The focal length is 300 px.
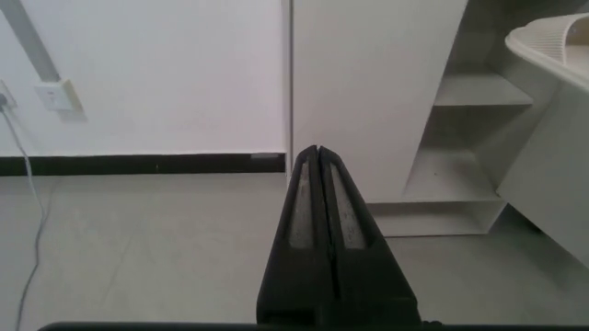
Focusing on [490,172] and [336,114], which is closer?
[336,114]

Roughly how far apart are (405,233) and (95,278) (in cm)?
68.3

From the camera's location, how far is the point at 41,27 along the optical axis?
1.957ft

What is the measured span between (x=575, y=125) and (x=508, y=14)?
0.28 metres

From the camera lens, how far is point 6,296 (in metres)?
0.59

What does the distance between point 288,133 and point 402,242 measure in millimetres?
405

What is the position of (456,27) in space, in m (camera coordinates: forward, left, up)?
(0.397, -0.219, 0.193)

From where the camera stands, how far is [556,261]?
65.9 cm

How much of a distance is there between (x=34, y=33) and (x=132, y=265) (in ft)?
1.70

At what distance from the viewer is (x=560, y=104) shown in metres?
0.48

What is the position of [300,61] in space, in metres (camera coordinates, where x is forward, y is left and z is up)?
(0.409, -0.009, 0.150)

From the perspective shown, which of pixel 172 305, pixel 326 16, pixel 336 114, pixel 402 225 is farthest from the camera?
pixel 402 225

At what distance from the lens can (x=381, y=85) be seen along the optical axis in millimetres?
442

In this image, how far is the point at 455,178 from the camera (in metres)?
0.66

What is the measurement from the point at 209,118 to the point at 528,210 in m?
0.71

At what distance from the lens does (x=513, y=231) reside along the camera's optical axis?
713 millimetres

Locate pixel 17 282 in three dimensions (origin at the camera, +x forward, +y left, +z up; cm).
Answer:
(60.7, 57.2, -23.3)

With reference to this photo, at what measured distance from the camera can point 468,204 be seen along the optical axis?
72.4 cm

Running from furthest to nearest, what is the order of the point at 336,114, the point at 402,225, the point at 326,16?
the point at 402,225, the point at 336,114, the point at 326,16

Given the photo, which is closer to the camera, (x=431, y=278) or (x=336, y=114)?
(x=336, y=114)

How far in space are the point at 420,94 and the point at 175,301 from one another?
58.0 cm

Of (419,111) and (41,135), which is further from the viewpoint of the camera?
(41,135)

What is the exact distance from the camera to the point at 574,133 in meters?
0.47
